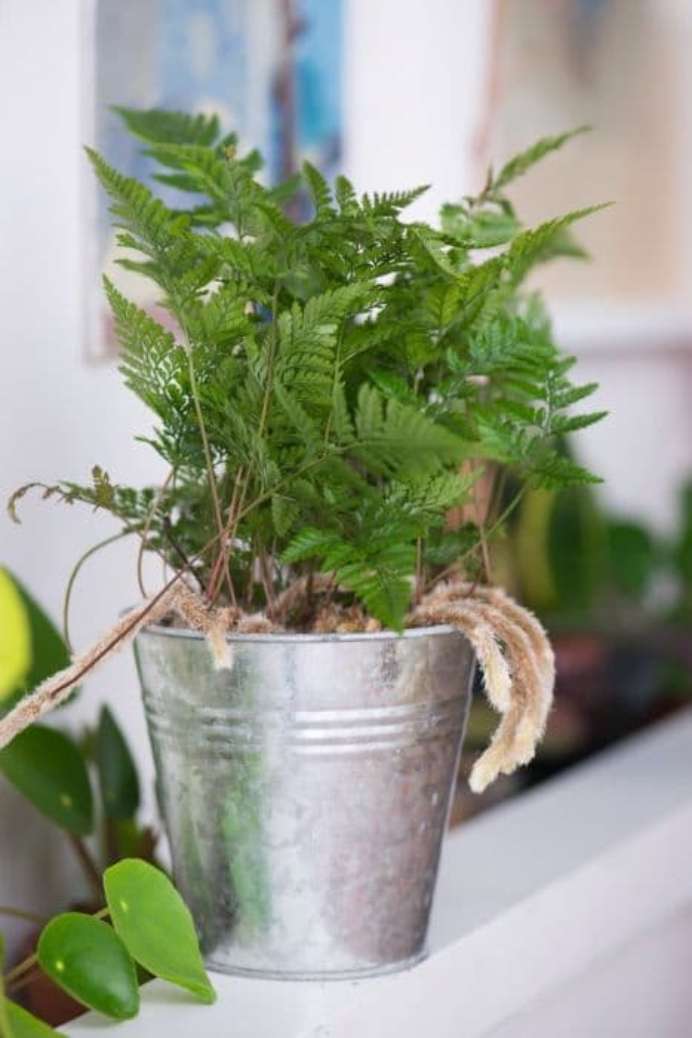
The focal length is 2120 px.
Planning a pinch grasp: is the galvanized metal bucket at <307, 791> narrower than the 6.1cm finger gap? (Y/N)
N.
